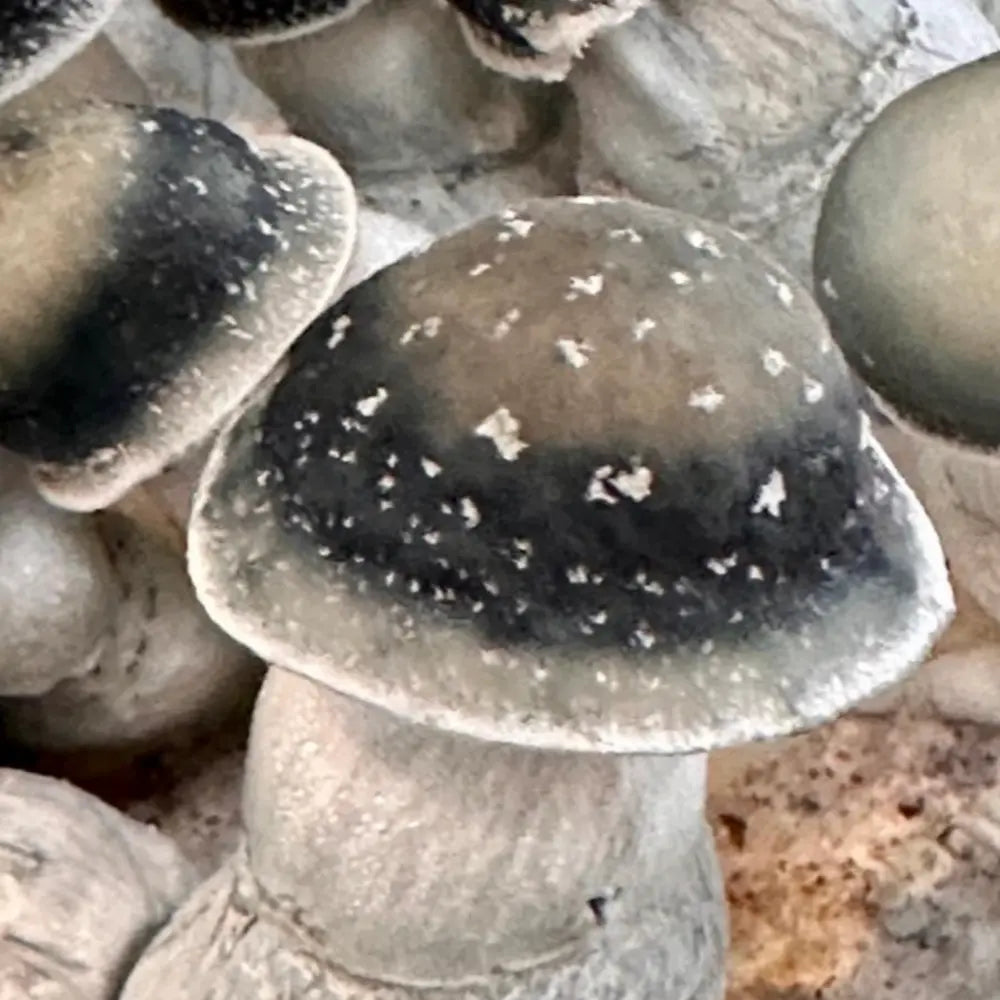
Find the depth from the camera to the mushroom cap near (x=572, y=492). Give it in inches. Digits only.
5.4
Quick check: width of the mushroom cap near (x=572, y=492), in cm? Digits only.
4.0
